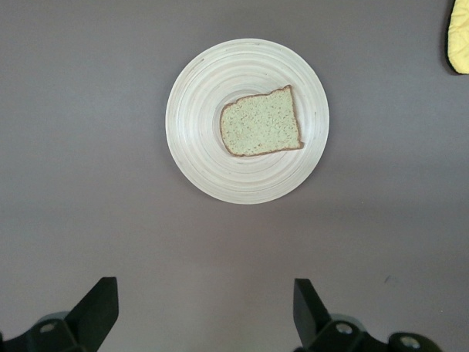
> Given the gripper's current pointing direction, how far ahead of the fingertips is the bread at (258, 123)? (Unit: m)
0.41
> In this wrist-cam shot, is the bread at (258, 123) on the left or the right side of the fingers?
right
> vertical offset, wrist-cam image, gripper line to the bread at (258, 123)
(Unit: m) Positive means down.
-0.14
